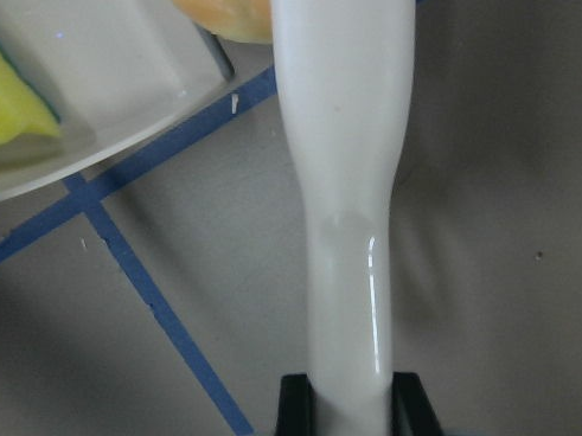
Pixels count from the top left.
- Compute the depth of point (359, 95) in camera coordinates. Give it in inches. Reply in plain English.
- The depth of point (359, 95) is 5.5 inches.
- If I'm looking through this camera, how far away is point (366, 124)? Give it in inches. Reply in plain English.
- Point (366, 124) is at a depth of 5.5 inches.
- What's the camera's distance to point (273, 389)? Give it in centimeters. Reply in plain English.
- Point (273, 389) is at a depth of 26.3 centimeters.
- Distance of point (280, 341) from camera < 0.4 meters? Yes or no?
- yes
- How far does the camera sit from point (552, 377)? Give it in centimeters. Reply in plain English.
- Measured from the camera, point (552, 377) is 24.1 centimeters away.
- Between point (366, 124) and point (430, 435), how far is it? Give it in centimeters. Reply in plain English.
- The real-world distance between point (430, 435) and point (366, 124) is approximately 7.6 centimeters.
